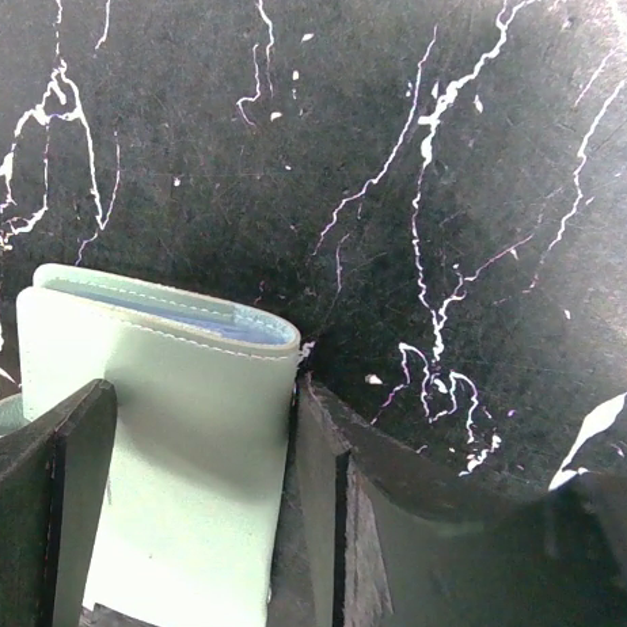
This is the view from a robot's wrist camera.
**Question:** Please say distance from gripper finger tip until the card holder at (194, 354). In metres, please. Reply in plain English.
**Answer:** The gap between the jaw tips and the card holder at (194, 354) is about 0.015 m.

